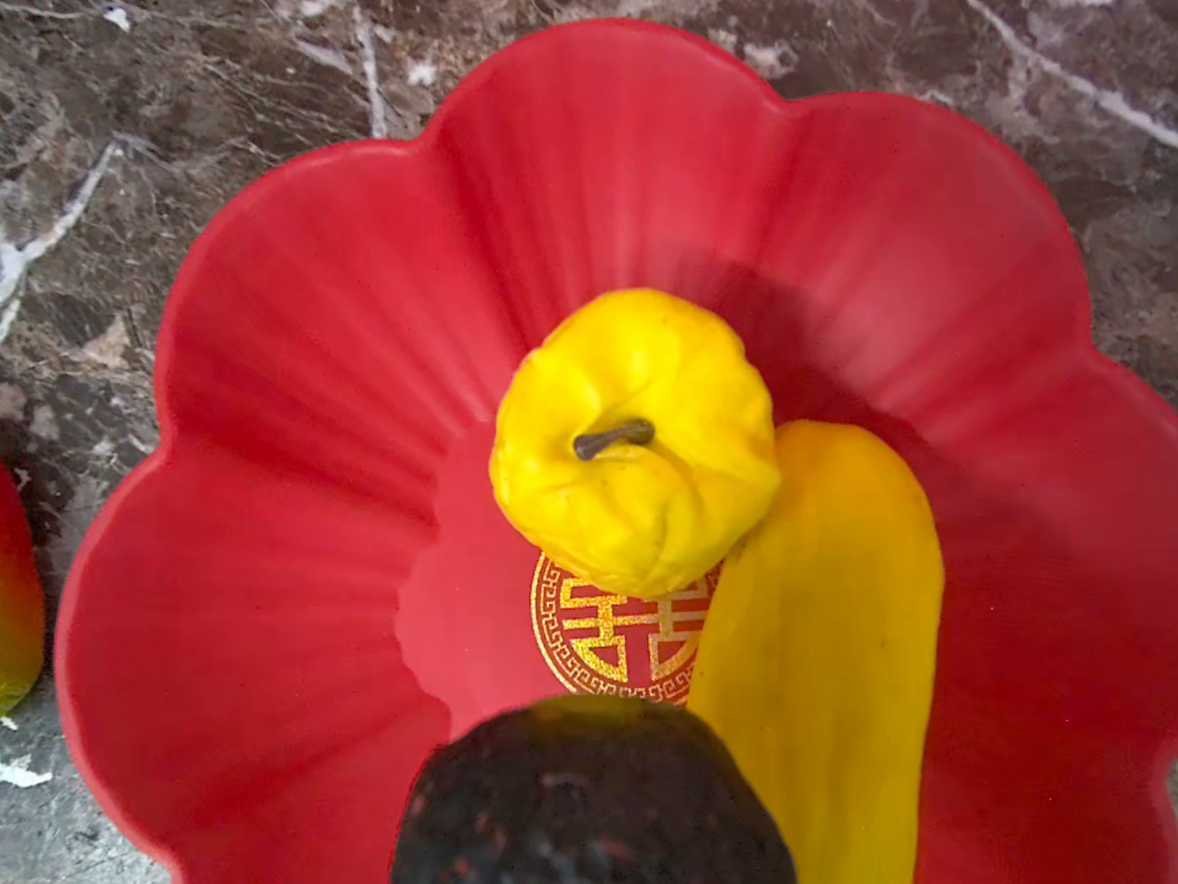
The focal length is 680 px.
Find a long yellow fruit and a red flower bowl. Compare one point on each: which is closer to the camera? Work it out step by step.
Long yellow fruit: at (823, 617), depth ≈ 14.4 cm
Red flower bowl: at (610, 164), depth ≈ 17.8 cm
Depths: 14.4 < 17.8
Closer: long yellow fruit
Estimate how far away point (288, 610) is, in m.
0.178
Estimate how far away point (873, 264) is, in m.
0.173
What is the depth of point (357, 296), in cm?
17.6
